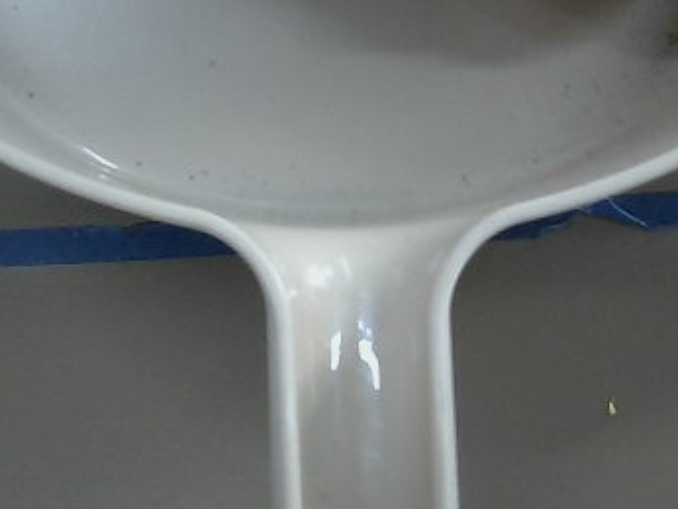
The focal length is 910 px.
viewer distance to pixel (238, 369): 24 cm
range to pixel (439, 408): 14 cm
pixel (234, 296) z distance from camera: 24 cm
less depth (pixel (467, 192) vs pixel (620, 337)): pixel (467, 192)
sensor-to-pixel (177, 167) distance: 19 cm
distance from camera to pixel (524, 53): 21 cm
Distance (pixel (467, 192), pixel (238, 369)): 9 cm
